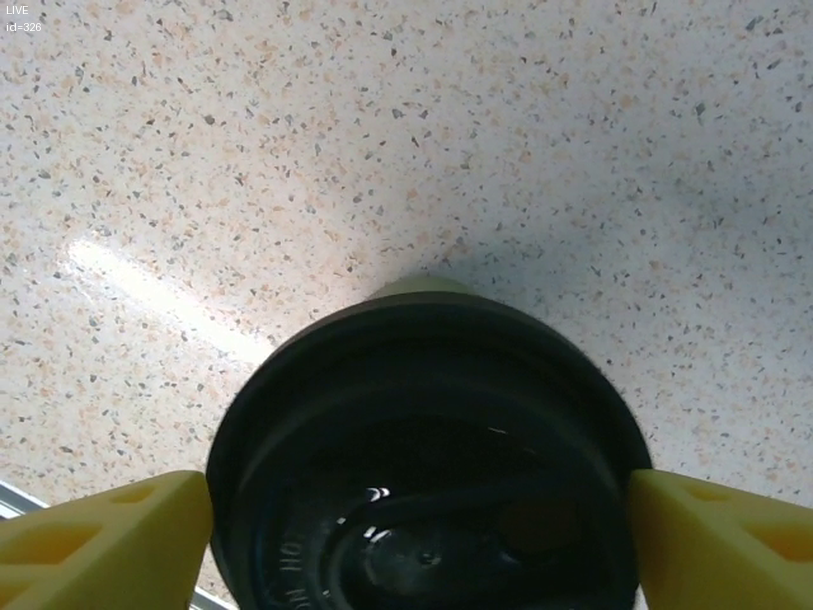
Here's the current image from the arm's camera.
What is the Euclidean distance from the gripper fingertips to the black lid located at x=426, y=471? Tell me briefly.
Around 14 mm to the black lid located at x=426, y=471.

